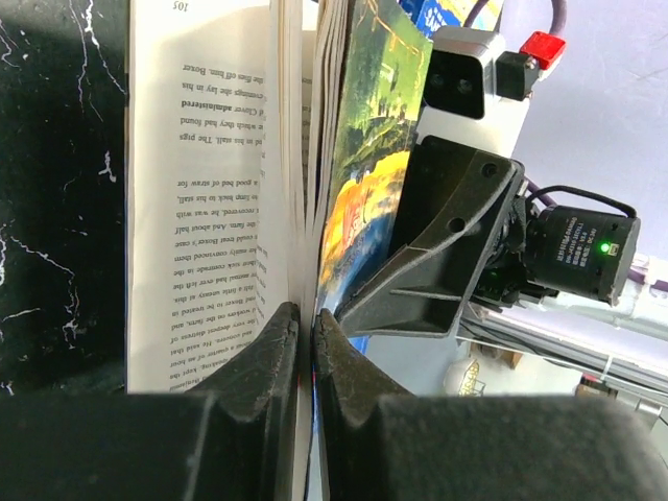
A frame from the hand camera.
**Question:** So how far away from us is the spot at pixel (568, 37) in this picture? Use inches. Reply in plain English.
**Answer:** The camera is separated from the spot at pixel (568, 37) by 25.5 in.

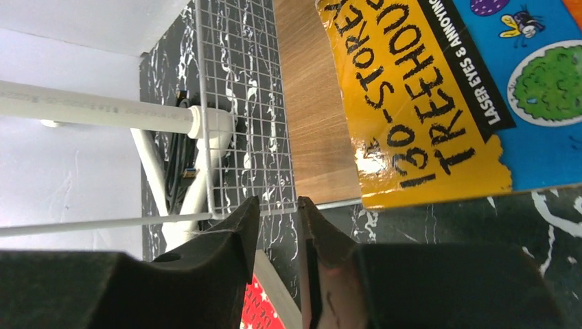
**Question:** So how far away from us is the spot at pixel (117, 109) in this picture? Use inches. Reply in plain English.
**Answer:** The camera is separated from the spot at pixel (117, 109) by 9.9 in.

